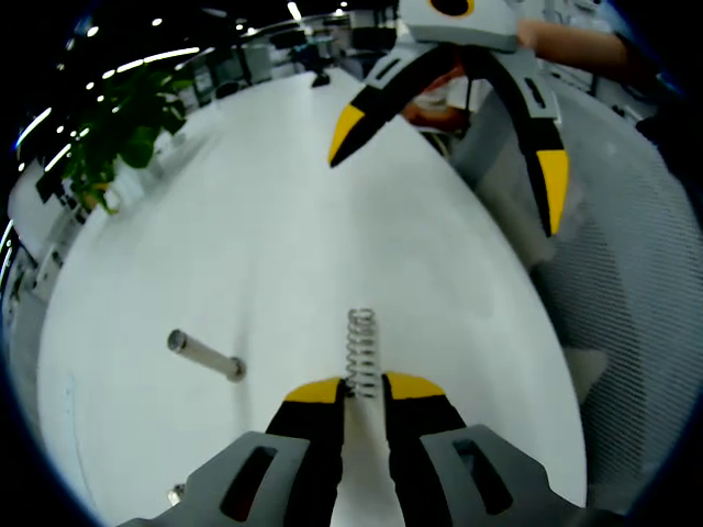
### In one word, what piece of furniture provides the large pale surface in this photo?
Table

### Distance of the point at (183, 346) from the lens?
8.1cm

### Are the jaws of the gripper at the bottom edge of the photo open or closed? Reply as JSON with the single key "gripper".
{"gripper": "open"}

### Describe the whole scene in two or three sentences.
A wide-angle view looks across a white table, with yellow-tipped fingers at the bottom edge around a metal coil and a slim metal rod standing to the left. A second pair of dark, yellow-tipped fingers reaches in from the top right, near a person's arm. Green leaves and bright ceiling lights show in the dark background.

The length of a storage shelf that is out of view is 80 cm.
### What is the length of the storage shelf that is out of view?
The storage shelf is 80 cm long.

